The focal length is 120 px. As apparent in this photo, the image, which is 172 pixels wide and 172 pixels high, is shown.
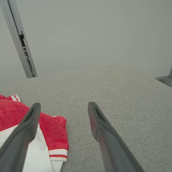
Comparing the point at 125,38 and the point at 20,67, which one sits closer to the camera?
the point at 20,67

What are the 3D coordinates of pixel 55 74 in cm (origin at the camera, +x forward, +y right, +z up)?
(41.7, -11.2, 4.3)

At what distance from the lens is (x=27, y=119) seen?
0.254 feet

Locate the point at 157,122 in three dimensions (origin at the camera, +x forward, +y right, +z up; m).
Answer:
(0.219, 0.116, -0.060)

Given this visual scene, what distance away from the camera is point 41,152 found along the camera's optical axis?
0.15m

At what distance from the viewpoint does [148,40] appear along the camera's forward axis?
0.80 metres

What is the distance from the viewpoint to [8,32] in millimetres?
524

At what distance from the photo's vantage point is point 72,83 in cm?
34.0

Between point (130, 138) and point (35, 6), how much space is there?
64.1 cm

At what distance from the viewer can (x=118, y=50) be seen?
2.521 feet

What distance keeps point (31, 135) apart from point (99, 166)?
11.8 cm

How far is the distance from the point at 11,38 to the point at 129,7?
64.1cm

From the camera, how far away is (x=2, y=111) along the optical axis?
186 mm

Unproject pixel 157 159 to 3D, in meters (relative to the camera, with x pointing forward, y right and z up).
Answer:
(0.163, 0.088, -0.092)

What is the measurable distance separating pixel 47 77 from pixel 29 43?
0.33 m

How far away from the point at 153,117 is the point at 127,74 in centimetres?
19.0

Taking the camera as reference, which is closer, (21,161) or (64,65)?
(21,161)

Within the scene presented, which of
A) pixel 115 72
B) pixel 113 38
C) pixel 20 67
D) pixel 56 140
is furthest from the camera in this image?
pixel 113 38

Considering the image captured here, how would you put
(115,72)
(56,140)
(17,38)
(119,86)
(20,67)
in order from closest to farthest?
(56,140) → (119,86) → (115,72) → (17,38) → (20,67)

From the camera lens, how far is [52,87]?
0.33m

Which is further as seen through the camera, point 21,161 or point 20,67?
point 20,67

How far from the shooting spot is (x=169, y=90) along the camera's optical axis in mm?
315

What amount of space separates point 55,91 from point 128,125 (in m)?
0.18
